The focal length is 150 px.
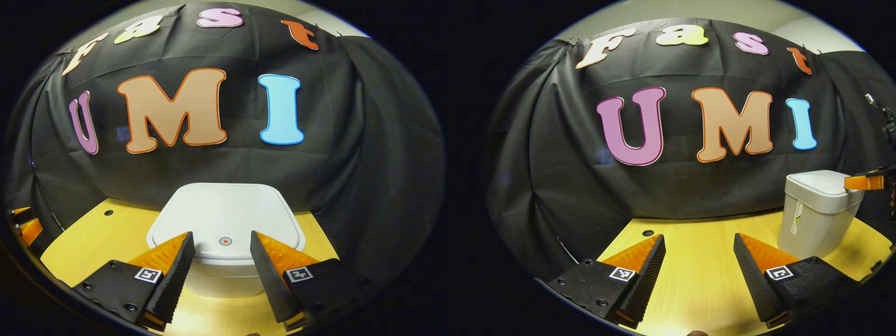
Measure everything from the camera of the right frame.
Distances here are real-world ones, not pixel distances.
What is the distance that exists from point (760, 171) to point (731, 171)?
12.4cm

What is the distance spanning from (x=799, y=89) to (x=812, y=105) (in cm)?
10.6

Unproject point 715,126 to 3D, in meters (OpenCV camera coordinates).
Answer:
(0.143, -0.160, 0.477)

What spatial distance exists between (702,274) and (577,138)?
0.701 metres

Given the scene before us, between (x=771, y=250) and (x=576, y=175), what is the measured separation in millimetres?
674

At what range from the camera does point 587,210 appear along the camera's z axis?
0.571m

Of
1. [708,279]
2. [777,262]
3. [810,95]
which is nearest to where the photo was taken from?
[777,262]

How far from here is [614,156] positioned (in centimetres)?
54.8

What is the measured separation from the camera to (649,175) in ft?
1.822

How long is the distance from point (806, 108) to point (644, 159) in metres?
0.740

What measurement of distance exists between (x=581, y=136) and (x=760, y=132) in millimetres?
703

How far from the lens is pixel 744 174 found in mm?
513

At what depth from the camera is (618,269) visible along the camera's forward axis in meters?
0.071

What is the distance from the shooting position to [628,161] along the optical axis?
543 mm

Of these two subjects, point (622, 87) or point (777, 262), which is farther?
point (622, 87)

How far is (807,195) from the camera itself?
0.221 metres

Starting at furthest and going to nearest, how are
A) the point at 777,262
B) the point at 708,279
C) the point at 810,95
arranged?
the point at 810,95 > the point at 708,279 > the point at 777,262

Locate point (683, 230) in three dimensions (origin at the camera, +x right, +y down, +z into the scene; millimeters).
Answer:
(40, 288, 565)

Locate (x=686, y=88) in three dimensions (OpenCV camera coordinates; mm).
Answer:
(36, -318, 458)

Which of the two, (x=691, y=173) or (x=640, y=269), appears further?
(x=691, y=173)

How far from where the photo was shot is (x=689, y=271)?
32.6 centimetres

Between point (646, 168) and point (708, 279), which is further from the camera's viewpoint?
point (646, 168)

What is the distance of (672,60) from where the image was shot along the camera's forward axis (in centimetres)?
43.5
